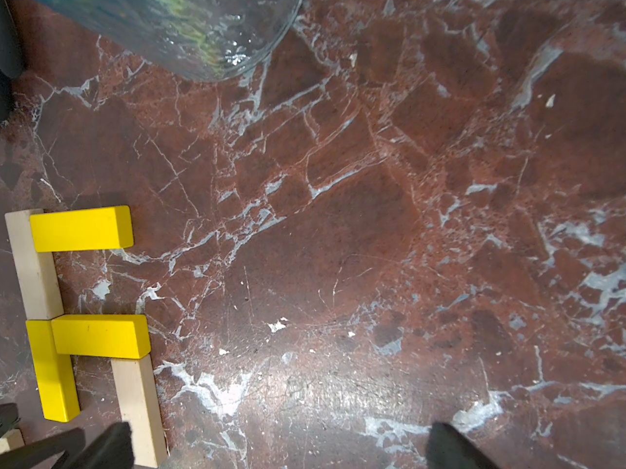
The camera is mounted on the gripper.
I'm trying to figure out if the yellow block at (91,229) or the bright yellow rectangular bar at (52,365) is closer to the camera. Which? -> The yellow block.
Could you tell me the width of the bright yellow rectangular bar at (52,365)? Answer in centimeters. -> 3.3 cm.
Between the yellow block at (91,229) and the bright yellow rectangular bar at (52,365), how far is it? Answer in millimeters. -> 132 mm.
